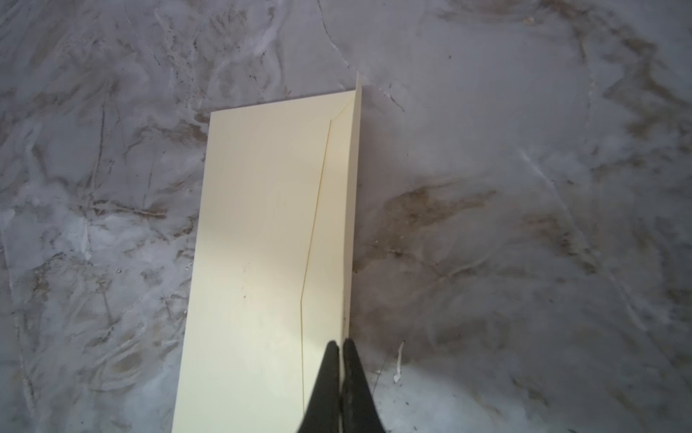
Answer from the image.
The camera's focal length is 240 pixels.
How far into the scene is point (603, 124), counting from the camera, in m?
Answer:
0.116
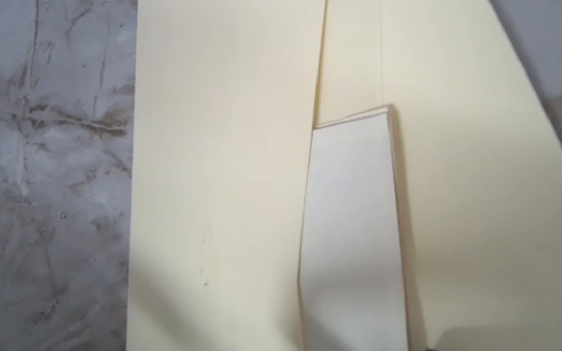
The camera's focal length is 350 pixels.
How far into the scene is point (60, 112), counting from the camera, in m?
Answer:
0.194
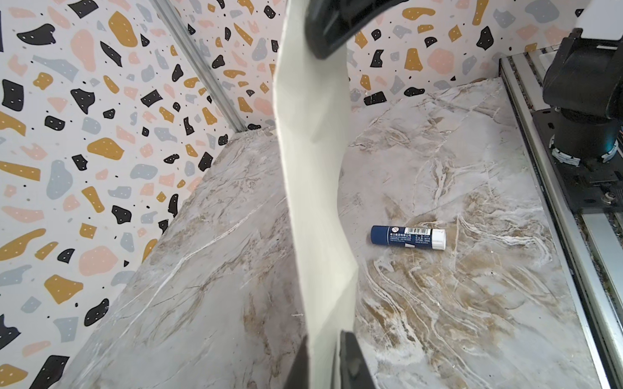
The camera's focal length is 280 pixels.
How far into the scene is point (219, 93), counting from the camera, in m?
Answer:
0.843
